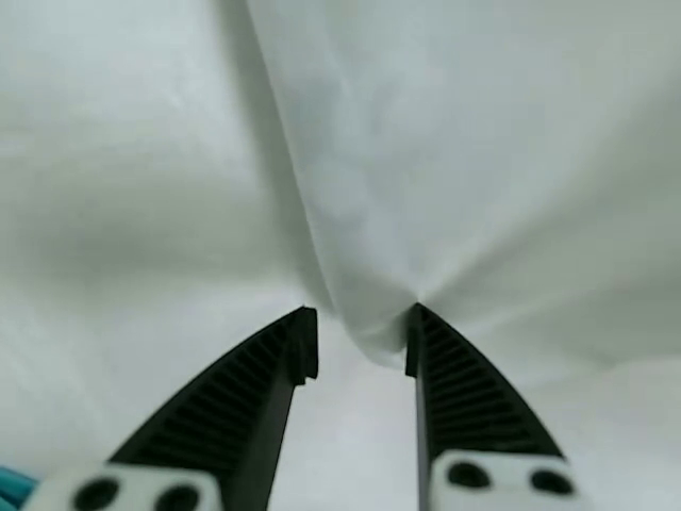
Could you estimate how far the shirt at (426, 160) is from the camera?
I'd say 12.4 centimeters.
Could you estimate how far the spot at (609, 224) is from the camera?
I'd say 13.4 centimeters.
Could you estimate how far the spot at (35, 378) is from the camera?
I'd say 15.6 centimeters.
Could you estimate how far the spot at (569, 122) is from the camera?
I'd say 12.0 centimeters.
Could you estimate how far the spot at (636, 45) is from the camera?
I'd say 11.2 centimeters.
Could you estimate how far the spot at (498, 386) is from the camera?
I'd say 9.8 centimeters.
